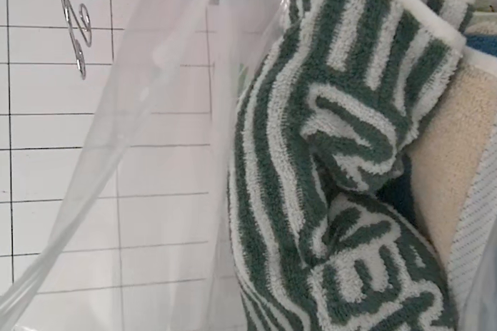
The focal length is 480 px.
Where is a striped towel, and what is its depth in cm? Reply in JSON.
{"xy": [348, 306], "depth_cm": 21.2}
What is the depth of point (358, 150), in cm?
21.0
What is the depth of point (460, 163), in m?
0.204
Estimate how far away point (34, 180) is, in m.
0.799
